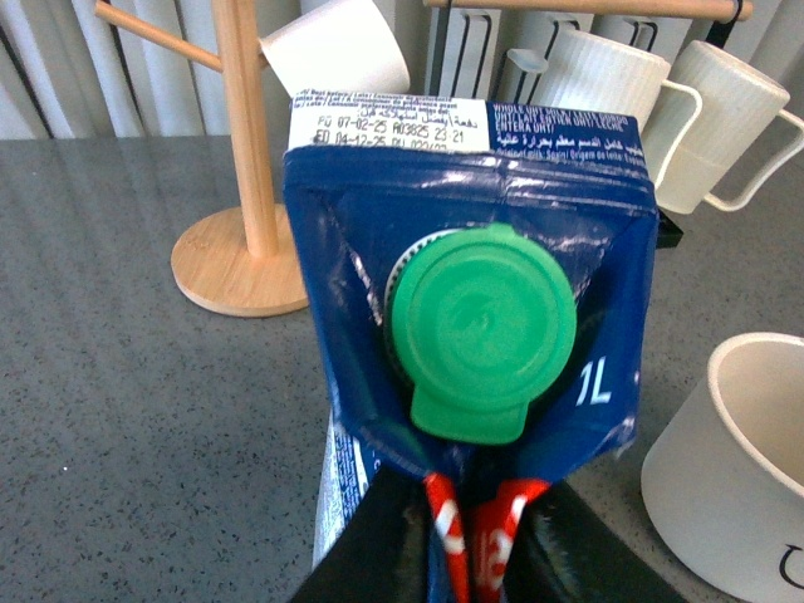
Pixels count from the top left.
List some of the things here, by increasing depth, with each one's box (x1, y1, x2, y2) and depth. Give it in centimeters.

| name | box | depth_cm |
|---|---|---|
| white mug | [642, 333, 804, 603] | 19.4 |
| white mug | [260, 0, 410, 97] | 27.3 |
| white mug | [533, 29, 702, 166] | 31.5 |
| white mug | [643, 41, 804, 214] | 31.7 |
| wooden mug tree | [95, 0, 308, 317] | 35.6 |

